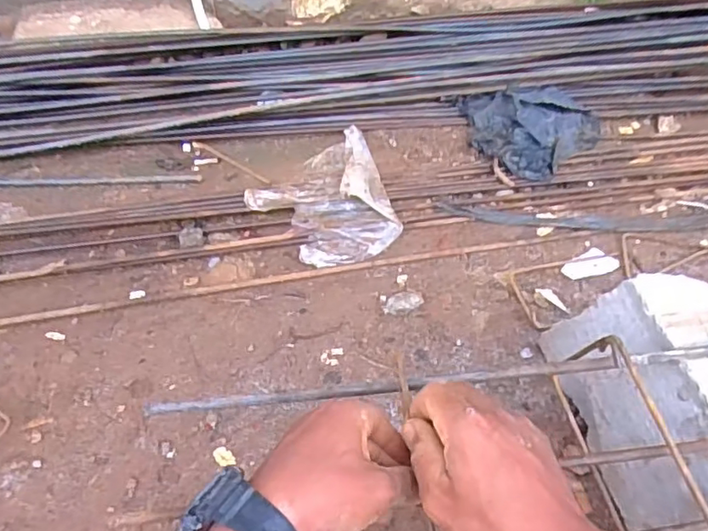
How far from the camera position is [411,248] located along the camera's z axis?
2.619 ft

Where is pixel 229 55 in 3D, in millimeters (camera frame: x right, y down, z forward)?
(-218, -366, 1002)

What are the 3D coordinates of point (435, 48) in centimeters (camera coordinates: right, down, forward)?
(14.3, -38.2, 102.6)

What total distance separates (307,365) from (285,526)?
394mm

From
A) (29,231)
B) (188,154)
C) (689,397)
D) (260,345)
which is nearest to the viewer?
(689,397)

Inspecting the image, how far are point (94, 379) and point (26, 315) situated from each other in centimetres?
14.1

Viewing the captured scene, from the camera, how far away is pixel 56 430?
639mm

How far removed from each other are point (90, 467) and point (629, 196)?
0.813 metres

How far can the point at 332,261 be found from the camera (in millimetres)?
780

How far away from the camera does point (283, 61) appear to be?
0.999 metres

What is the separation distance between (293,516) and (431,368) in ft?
1.335

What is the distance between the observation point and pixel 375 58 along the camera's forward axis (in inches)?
39.63

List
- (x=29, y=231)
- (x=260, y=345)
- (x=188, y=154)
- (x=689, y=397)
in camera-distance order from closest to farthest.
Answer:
1. (x=689, y=397)
2. (x=260, y=345)
3. (x=29, y=231)
4. (x=188, y=154)

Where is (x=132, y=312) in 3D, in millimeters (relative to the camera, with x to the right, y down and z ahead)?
(-283, 60, 727)

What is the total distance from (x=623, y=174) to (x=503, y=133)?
194 mm

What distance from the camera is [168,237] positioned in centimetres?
81.3

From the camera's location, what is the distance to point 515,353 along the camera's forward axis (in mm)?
714

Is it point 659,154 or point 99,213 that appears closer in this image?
point 99,213

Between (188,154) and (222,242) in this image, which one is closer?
(222,242)

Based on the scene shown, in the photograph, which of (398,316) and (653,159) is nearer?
(398,316)

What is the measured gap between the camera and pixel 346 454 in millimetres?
345

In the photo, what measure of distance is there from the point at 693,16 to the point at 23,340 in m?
1.257

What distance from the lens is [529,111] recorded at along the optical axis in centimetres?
94.7
